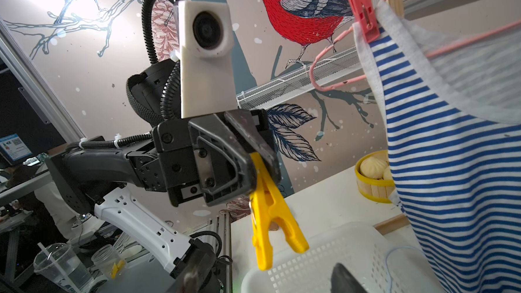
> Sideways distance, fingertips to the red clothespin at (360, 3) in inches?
3.3 inches to the right
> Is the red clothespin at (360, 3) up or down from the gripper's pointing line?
Up
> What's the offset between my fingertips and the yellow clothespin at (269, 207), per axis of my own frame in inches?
0.1 inches to the right, 0.9 inches up and 0.7 inches forward
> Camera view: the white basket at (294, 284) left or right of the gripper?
Right
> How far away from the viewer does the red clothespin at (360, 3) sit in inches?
6.9 inches
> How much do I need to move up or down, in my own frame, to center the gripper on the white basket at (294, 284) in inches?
11.4 inches down
